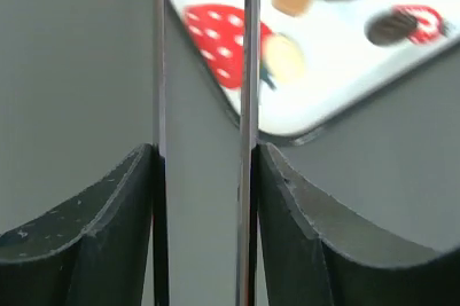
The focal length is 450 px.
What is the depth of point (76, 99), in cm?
33.8
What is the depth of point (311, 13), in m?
0.336
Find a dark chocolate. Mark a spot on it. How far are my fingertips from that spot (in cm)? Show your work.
Where the fingertips would meet: pixel (205, 152), depth ≈ 14.9 cm
Dark chocolate: pixel (389, 29), depth ≈ 32.7 cm
Ahead = object depth − fingertip depth = 32.7 − 14.9 = 17.8 cm
Right of the fingertips ≈ 13.0 cm
Down from the fingertips ≈ -6.5 cm
Straight-line distance = √(ahead² + right² + down²) = √(17.8² + 13.0² + (-6.5)²) = 23.0 cm
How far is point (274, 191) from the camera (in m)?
0.107
